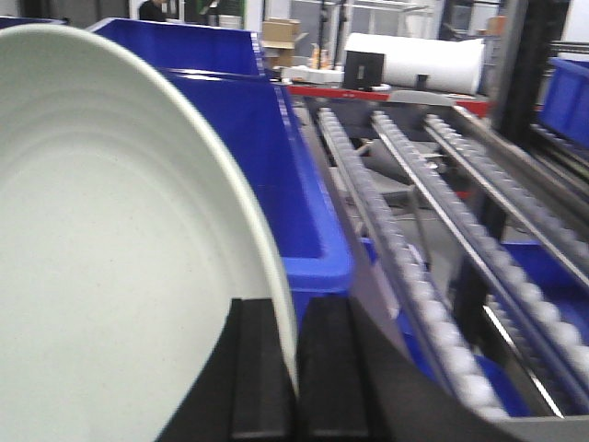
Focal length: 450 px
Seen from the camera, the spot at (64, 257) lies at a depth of 7 inches.
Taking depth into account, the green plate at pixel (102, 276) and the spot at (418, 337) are 17 inches apart.
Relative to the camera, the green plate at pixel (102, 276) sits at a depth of 6 inches.
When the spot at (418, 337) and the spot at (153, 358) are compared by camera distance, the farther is the spot at (418, 337).
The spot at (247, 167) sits 29 inches from the camera.
